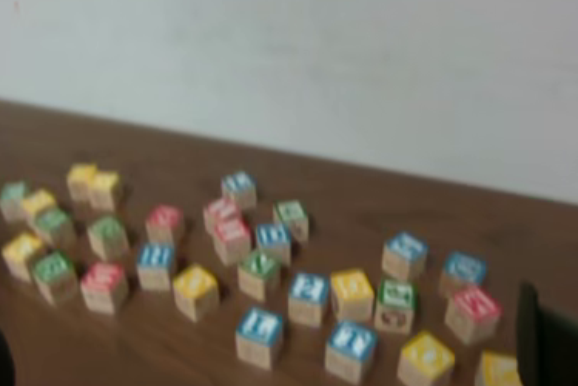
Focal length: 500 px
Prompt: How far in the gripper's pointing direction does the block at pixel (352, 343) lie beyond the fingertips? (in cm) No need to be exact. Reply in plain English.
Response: The approach depth from the fingertips to the block at pixel (352, 343) is about 23 centimetres.

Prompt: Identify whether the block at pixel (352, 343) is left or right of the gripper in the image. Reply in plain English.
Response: From the hand's current position, the block at pixel (352, 343) is to the right.

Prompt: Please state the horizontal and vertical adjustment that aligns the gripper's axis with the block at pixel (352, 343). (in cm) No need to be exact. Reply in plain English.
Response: The alignment correction needed for the block at pixel (352, 343) in the tool frame is 8 centimetres right and 20 centimetres down.

